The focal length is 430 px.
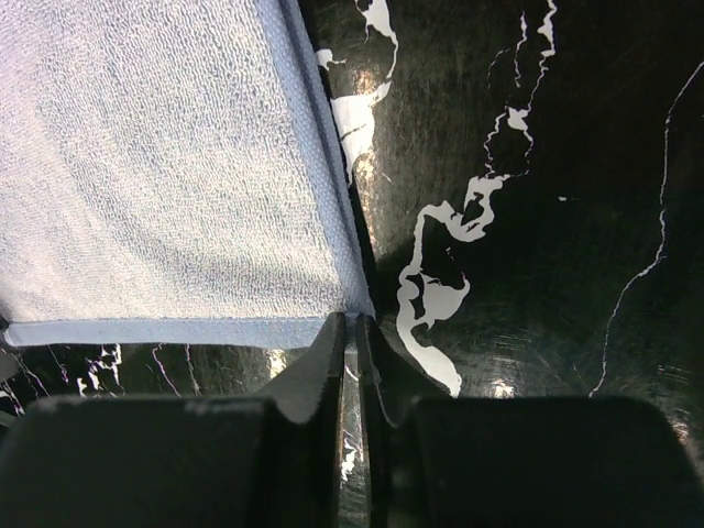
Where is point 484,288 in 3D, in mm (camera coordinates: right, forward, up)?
(40, 134, -6)

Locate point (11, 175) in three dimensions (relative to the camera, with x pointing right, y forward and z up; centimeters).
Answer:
(-15.6, 19.3, 4.2)

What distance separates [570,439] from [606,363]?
115 mm

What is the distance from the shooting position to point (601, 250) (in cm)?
11.5

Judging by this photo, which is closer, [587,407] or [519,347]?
[587,407]

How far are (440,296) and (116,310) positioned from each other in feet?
0.521

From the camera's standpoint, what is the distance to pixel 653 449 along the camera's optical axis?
0.103ft

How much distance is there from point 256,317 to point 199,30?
0.101 m

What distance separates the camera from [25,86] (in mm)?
165

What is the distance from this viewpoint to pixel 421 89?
11.5cm

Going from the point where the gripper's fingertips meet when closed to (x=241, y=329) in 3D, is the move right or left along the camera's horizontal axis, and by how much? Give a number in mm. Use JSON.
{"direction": "left", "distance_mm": 46}

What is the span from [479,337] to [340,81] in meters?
0.091

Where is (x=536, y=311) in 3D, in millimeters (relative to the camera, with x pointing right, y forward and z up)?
(55, 131, -13)

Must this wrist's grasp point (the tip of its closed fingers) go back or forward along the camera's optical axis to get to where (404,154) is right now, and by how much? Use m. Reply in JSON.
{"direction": "back", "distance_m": 0.024}

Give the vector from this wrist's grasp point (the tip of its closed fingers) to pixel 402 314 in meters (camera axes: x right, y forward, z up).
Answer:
(0.018, 0.002, 0.004)

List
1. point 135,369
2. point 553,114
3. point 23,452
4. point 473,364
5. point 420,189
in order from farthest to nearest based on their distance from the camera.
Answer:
point 135,369 → point 473,364 → point 420,189 → point 553,114 → point 23,452

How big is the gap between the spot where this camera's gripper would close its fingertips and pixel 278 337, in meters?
0.038

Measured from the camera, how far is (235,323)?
178 millimetres

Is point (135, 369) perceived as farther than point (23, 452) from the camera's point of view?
Yes

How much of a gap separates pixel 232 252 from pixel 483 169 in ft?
0.312

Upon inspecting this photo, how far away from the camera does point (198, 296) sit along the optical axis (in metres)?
0.180

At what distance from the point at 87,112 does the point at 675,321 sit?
0.206 m

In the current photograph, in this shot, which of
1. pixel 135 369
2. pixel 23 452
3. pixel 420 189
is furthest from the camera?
pixel 135 369

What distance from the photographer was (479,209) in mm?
124

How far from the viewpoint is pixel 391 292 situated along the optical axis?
14.9 cm

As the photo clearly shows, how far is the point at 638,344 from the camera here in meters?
0.123

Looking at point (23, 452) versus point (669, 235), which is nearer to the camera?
point (23, 452)
